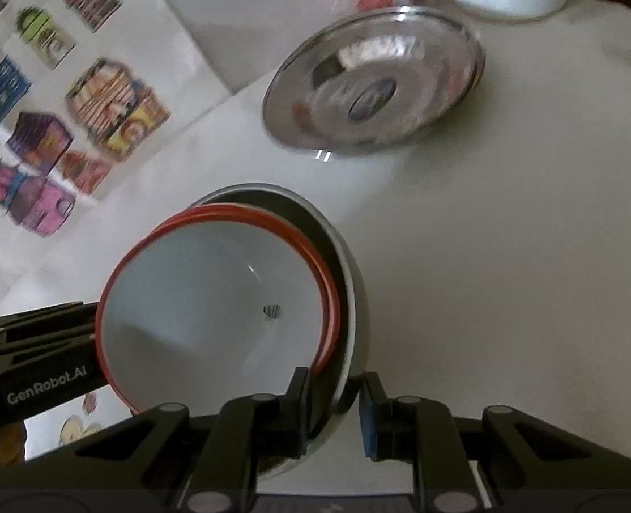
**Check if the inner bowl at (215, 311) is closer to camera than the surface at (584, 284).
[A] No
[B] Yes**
B

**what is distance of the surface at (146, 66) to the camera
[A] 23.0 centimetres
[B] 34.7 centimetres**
B

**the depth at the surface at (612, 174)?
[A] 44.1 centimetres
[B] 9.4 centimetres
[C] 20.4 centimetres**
C

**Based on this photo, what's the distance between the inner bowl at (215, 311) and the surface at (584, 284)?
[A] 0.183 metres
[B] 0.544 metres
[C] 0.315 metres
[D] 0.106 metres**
A

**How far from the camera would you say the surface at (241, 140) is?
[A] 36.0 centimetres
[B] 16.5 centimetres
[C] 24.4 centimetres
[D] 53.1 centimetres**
A

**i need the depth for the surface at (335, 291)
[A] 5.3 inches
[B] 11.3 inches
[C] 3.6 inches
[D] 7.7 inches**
A

